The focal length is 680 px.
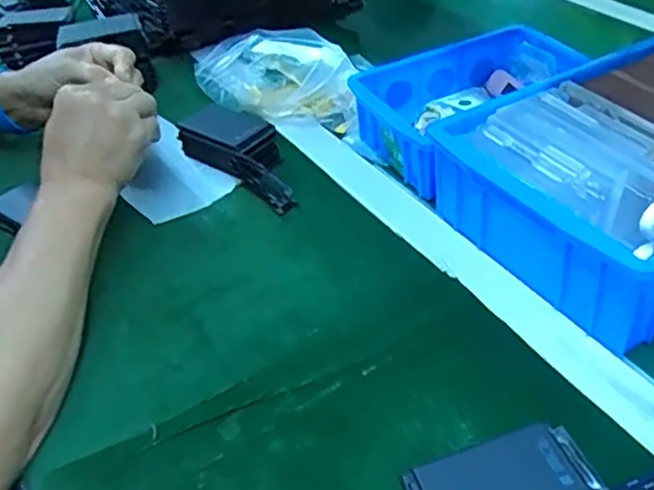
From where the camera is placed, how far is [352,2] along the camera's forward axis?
3.043 ft

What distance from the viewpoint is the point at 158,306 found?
48.9cm

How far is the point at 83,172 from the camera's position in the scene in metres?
0.508

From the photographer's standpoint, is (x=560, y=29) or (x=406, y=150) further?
(x=560, y=29)

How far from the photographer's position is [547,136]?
0.485 metres

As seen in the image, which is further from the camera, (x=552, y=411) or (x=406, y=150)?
(x=406, y=150)

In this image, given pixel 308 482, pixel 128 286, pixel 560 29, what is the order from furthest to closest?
pixel 560 29 > pixel 128 286 > pixel 308 482

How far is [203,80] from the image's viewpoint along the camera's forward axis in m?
0.727

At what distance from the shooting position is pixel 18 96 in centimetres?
63.1

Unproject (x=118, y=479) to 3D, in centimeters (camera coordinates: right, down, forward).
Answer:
(-11.5, 13.0, 38.3)

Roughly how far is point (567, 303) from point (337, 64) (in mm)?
339

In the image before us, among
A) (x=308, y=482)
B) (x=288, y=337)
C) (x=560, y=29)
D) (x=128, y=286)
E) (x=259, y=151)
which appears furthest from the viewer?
(x=560, y=29)

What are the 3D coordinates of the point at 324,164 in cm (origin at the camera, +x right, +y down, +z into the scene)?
(-0.2, -7.5, 63.5)

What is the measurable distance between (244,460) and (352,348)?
0.334 ft

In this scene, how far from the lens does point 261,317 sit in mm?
476

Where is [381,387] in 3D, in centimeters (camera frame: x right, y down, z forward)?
(3.4, 8.9, 41.9)

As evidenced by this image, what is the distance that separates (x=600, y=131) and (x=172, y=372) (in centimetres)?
34.5

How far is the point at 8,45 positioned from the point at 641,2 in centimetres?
78.5

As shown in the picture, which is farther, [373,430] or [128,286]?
[128,286]

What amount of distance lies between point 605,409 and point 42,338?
1.080 feet

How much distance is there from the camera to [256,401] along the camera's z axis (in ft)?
1.374

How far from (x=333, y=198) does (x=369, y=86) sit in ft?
0.372

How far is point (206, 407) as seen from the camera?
417 millimetres
